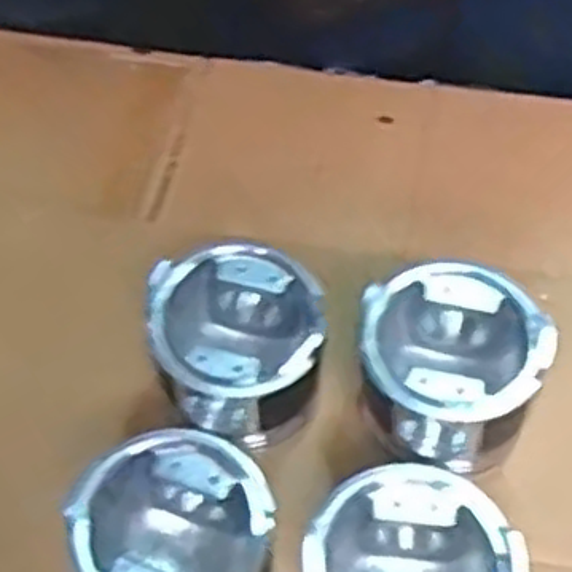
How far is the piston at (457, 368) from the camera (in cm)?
57.2
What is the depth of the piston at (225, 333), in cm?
58.5
